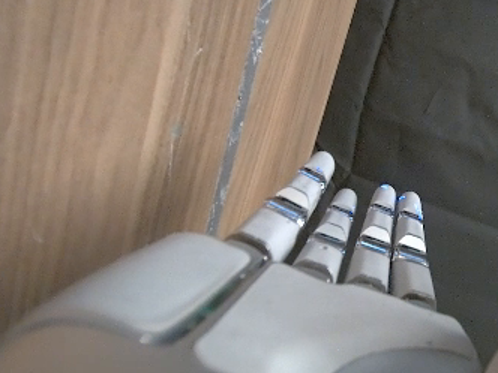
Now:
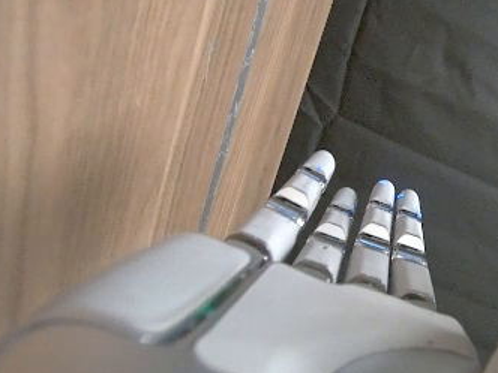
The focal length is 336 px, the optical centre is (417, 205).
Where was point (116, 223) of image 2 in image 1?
out of view
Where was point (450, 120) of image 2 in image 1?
[479, 171]
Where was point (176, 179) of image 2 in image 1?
hidden
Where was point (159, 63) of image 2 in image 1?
[80, 175]
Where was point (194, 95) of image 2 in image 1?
[153, 198]
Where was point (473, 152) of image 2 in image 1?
out of view
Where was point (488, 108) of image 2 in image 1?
out of view
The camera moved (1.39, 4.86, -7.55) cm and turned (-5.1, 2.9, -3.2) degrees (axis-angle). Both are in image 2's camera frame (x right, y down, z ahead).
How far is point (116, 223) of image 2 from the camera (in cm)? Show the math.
Match in image 1: out of view, so can't triangulate
Estimated depth ≈ 21.8 cm
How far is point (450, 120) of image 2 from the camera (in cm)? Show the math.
Match in image 1: (479, 171)
Lens distortion: small, but non-square pixels can throw off triangulation
Estimated depth ≈ 59.5 cm
